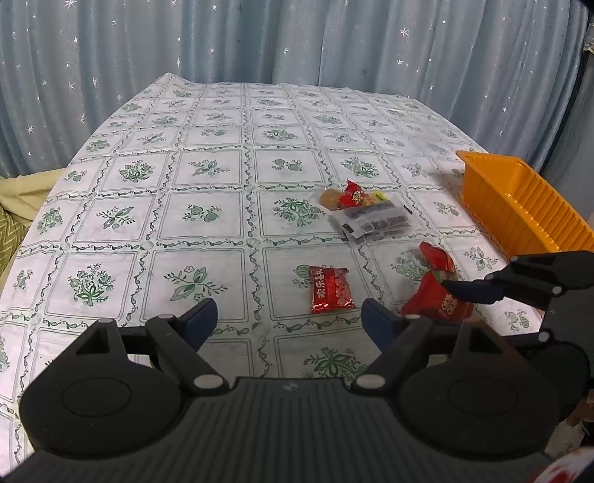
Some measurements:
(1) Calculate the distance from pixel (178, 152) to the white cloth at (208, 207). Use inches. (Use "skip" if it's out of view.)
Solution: About 5 in.
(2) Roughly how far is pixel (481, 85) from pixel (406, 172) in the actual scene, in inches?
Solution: About 31 in.
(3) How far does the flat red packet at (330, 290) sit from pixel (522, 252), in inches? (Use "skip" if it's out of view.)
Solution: About 10 in.
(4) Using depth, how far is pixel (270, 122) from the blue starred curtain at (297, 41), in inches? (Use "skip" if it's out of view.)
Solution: About 14 in.
